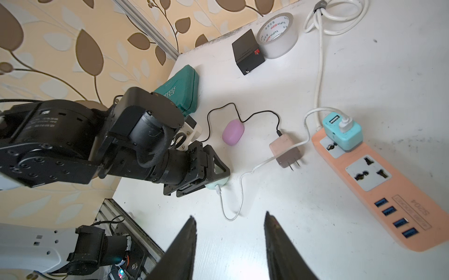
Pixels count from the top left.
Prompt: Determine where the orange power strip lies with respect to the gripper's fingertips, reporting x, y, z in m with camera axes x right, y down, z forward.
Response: (0.199, 0.006, 0.077)

